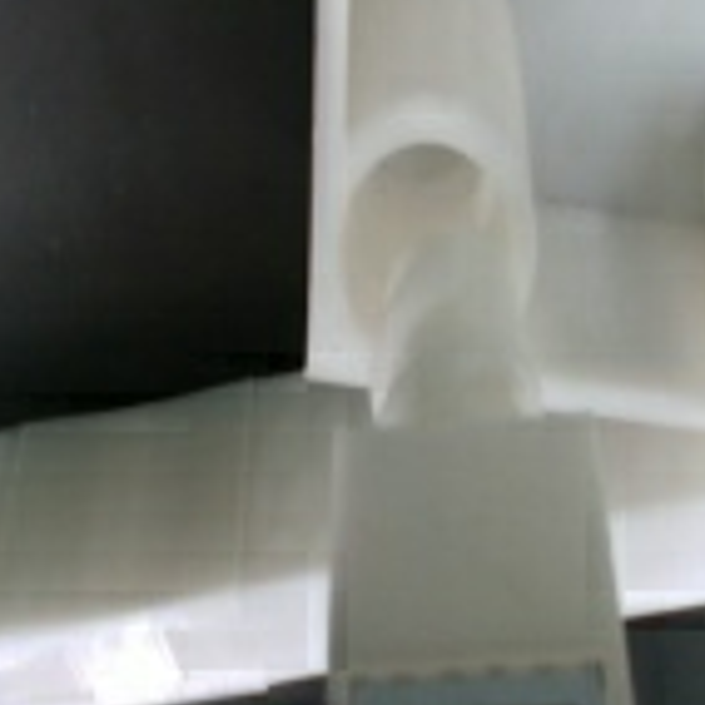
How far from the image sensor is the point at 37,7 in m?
0.137

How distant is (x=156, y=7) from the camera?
13.5cm

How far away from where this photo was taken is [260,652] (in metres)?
0.159

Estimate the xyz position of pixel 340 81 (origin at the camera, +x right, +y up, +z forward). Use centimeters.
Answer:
(-0.2, 2.0, 10.5)

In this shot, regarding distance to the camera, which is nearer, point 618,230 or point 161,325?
point 618,230

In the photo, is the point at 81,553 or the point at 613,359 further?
the point at 81,553

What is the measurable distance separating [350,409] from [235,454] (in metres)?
0.024

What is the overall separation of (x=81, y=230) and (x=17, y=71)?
0.021 meters

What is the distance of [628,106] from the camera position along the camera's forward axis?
13.6 cm

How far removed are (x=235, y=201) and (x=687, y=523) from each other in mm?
91

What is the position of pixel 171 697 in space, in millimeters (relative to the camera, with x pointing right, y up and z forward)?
(-37, -40, 166)

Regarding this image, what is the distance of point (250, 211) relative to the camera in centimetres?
15.3

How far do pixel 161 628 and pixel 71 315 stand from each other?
0.133ft

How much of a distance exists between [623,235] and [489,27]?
4.2 centimetres

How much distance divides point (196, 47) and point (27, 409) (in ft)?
0.229

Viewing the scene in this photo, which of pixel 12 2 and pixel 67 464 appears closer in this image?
pixel 12 2

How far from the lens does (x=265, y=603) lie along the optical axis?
0.152m

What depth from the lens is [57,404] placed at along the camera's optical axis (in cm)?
17.7

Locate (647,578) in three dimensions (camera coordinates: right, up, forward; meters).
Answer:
(0.057, -0.025, 0.147)

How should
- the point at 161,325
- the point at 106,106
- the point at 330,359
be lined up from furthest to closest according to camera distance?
the point at 161,325, the point at 106,106, the point at 330,359

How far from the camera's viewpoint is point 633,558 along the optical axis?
0.146m

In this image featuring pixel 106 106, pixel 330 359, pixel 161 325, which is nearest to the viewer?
pixel 330 359

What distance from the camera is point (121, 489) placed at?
16.8cm
